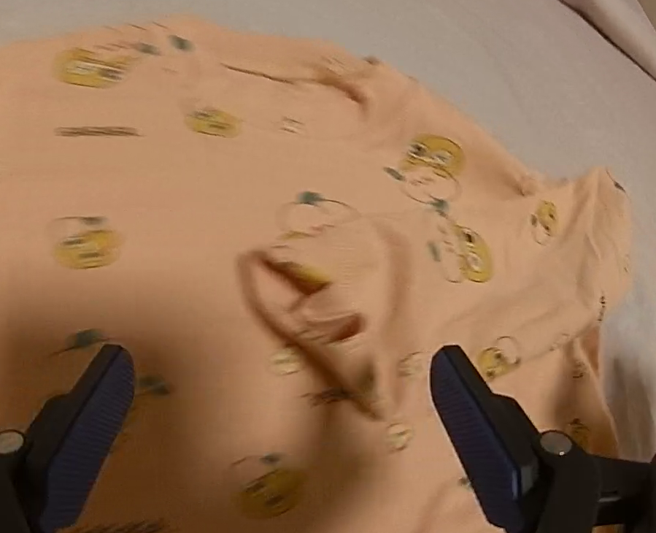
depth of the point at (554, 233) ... 25.0 cm
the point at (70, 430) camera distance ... 7.2 cm
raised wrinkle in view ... Yes
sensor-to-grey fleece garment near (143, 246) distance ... Not in view
